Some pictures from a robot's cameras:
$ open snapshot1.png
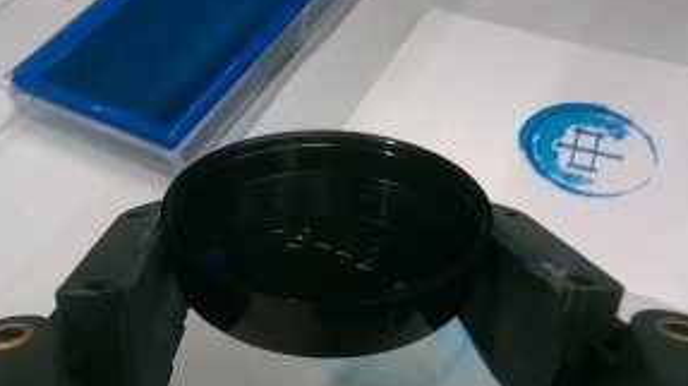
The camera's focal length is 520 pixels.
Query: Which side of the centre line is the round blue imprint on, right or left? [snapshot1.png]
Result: right
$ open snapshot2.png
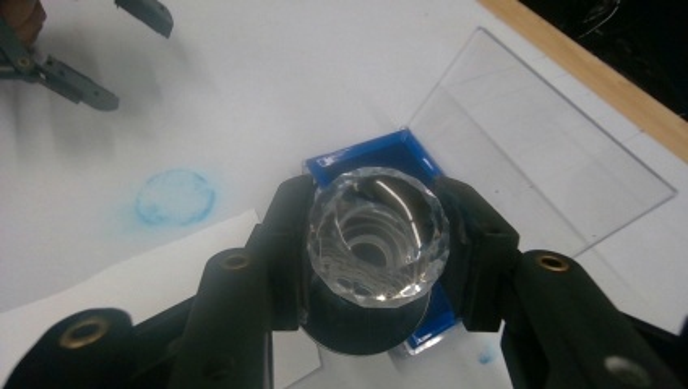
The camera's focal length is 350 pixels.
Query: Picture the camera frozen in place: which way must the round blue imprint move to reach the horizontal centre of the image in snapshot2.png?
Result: right
